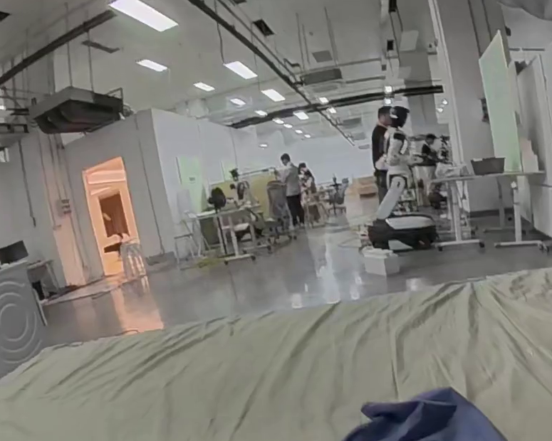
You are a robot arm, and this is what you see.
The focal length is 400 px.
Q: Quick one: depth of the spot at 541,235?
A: 3.57 m.
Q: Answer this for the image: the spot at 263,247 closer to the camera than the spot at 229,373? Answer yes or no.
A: No.
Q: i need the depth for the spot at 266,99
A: 7.91 m.
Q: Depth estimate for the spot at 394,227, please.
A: 3.99 m.
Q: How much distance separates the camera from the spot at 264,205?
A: 6.85 m.
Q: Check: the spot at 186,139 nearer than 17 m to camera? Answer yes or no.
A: Yes.
